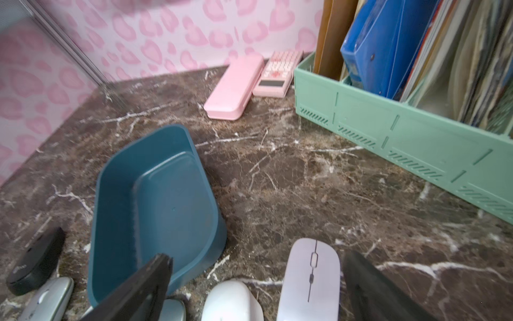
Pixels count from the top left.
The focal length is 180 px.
1. How far are the pincers' tips from the silver oval mouse at (x=47, y=305)? (in centimeters)
Approximately 35.2 cm.
2. What lateral offset do the fingertips have to make up to be aligned with the storage box at (x=462, y=157)? (in centimeters)
Something like 22.3 cm to the right.
3. How long is a straight line from the fingertips to the white mouse at (x=310, y=289)? (in centimeters)
It's 14.0 cm.
4. How far ahead of the fingertips is the storage box at (x=462, y=157), measured along the gripper's pointing direction? (in centimeters)
About 11.4 cm, forward only.
